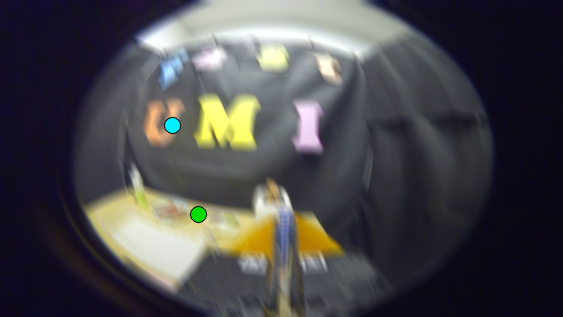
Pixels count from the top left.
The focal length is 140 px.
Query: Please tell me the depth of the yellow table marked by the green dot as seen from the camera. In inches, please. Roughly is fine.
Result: 21 inches
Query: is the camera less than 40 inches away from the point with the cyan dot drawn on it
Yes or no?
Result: yes
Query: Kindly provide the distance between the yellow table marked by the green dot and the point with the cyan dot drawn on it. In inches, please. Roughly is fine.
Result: 23 inches
